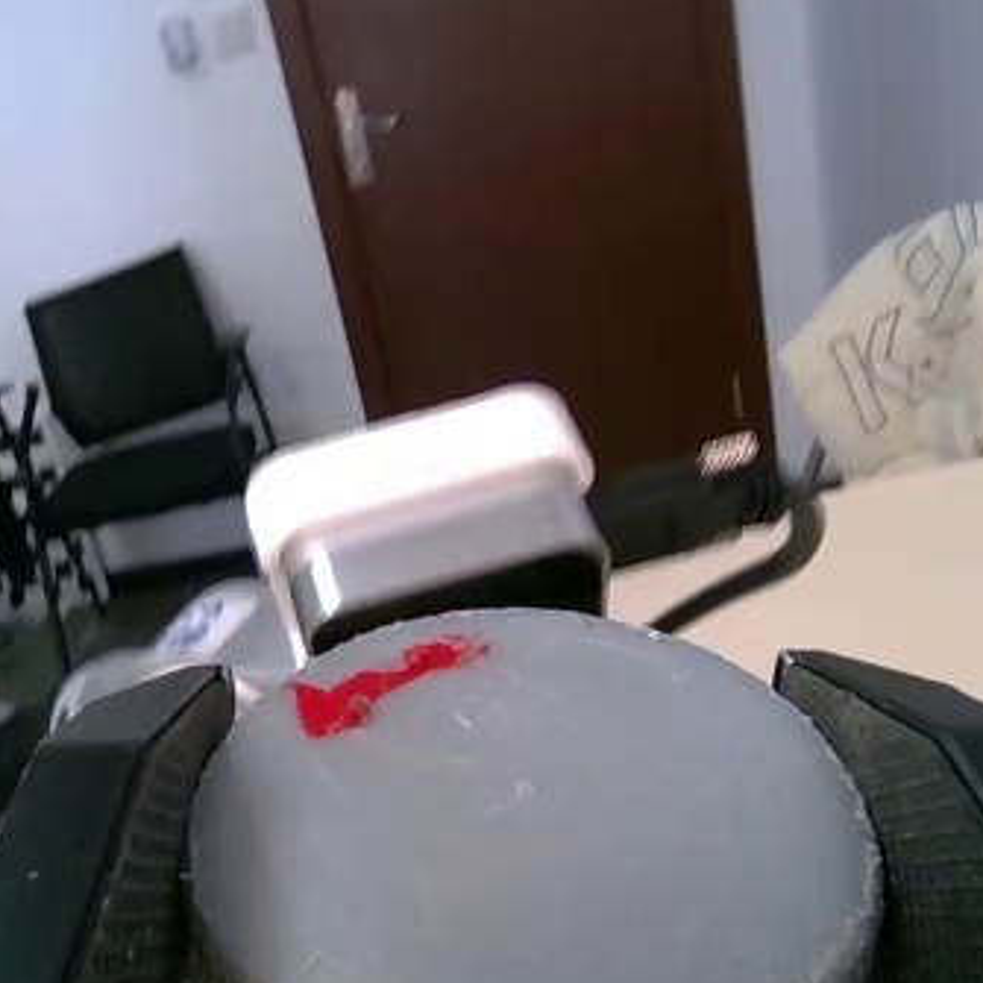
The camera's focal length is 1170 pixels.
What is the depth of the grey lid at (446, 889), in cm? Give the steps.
True span: about 4.6 cm
Edge pixels: (194, 847), (866, 959)
Span in pixels = sqrt((866 - 194)^2 + (959 - 847)^2) = 681 px
Distance from the camera = focal length * true span / span in pixels = 1170 * 4.6 / 681 = 7.9 cm
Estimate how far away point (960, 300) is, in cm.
119.9
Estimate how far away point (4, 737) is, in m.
0.315
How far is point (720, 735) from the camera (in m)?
0.091
